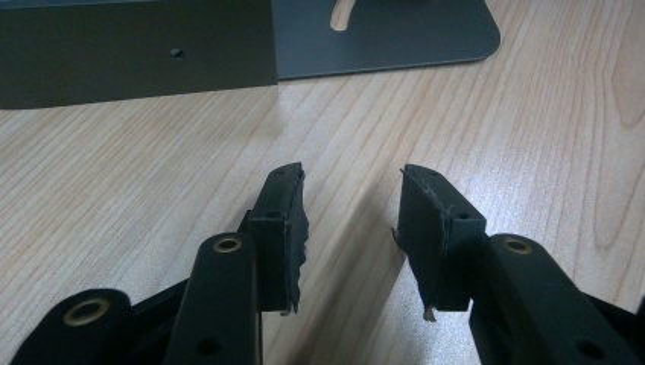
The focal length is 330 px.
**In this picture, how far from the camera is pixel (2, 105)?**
Roughly 4.5 in.

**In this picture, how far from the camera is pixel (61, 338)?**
Roughly 1.8 in.

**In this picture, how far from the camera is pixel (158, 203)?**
Roughly 4.3 in.

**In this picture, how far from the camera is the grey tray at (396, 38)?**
Roughly 5.6 in.

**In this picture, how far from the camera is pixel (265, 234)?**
Roughly 2.7 in.

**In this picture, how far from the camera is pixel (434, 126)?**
Roughly 5.0 in.

